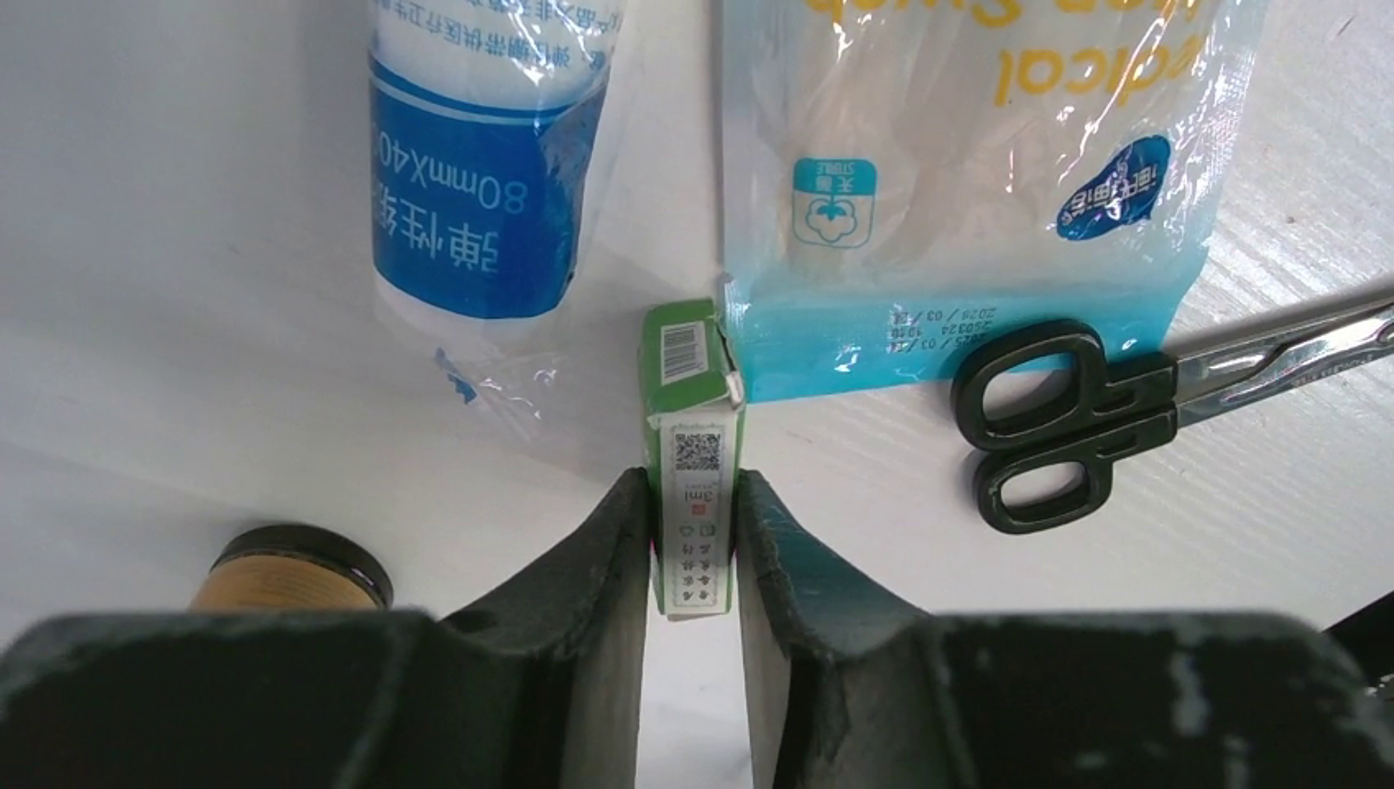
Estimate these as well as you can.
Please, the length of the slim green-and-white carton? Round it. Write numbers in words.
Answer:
seven centimetres
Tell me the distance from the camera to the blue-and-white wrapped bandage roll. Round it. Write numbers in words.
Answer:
ten centimetres
